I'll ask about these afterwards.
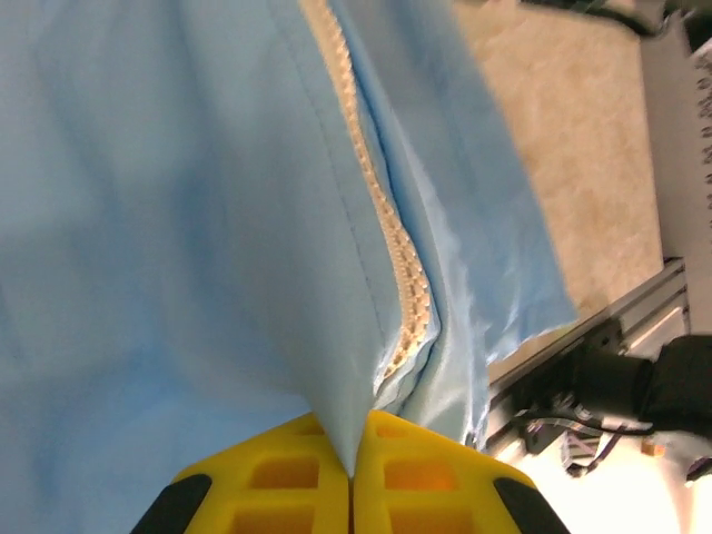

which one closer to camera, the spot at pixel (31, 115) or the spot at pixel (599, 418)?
spot at pixel (31, 115)
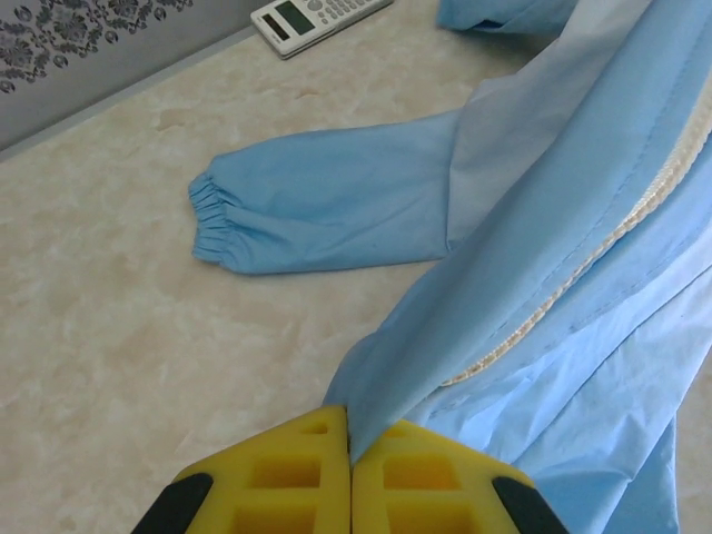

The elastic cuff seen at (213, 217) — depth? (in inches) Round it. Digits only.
17
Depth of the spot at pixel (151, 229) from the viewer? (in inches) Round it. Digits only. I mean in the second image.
18
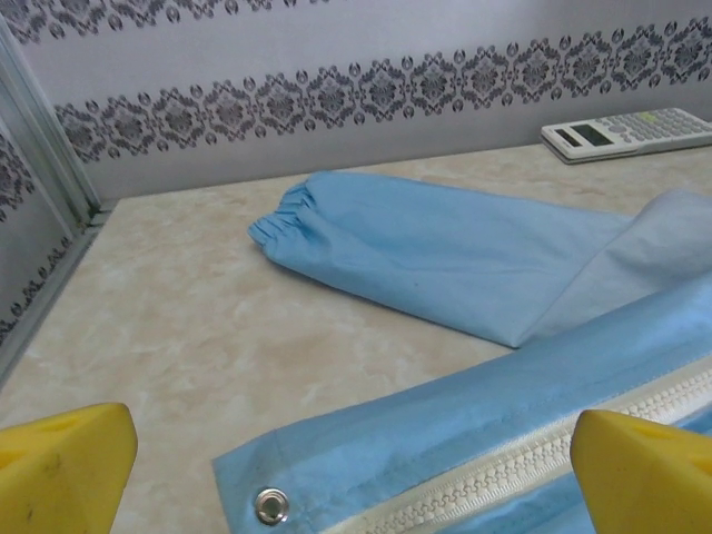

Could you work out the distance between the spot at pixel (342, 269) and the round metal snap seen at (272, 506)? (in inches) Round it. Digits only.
9
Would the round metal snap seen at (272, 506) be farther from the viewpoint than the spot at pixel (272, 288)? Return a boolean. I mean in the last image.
false
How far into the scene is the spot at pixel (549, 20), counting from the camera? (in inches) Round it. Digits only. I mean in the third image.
19
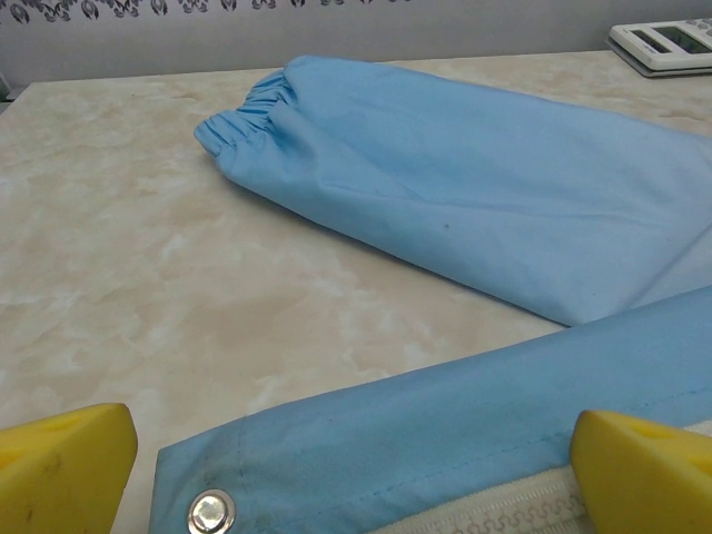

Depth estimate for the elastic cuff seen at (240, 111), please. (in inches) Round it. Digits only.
11
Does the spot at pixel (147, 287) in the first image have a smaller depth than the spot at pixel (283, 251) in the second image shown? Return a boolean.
true
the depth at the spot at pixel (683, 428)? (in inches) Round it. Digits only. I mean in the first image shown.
13
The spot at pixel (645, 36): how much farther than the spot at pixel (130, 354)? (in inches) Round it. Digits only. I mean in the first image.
14
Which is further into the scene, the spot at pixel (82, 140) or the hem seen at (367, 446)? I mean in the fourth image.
spot at pixel (82, 140)
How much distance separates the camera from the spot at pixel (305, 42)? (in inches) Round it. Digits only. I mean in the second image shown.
20
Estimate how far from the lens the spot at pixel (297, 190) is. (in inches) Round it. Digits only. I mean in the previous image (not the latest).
17
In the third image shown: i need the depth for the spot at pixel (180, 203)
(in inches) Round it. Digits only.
20
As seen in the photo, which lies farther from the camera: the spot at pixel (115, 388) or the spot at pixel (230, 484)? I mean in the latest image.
spot at pixel (115, 388)
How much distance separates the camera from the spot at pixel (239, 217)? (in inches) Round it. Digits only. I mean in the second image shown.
17
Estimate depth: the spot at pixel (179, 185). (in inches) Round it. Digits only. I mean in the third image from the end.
18
